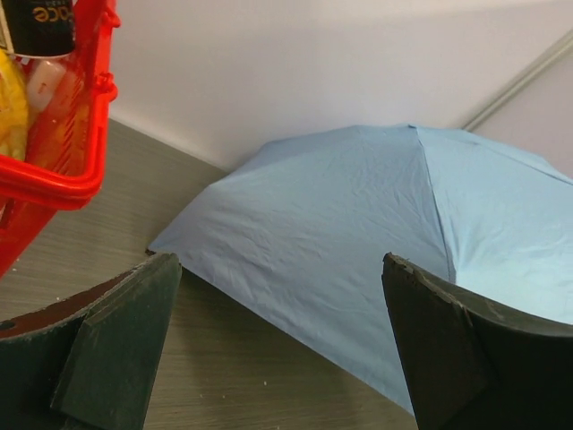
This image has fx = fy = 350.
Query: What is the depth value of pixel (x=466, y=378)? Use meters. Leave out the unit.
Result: 0.081
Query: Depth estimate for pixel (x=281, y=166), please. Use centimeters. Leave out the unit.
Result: 52.7
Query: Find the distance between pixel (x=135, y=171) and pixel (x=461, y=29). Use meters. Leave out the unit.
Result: 0.784
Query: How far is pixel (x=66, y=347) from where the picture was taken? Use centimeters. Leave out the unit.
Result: 7.2
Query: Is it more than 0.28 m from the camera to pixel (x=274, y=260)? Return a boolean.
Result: true
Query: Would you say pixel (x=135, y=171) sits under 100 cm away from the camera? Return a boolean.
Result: true
